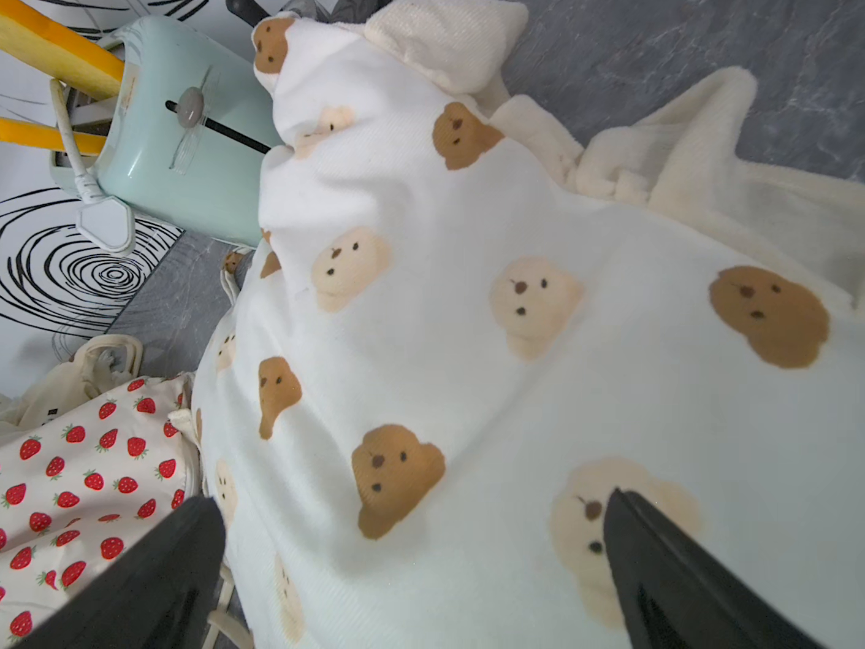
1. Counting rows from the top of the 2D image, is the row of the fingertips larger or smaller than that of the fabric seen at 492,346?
Larger.
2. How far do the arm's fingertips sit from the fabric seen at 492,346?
Approx. 73 mm.
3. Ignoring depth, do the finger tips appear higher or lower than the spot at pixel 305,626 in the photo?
Higher.
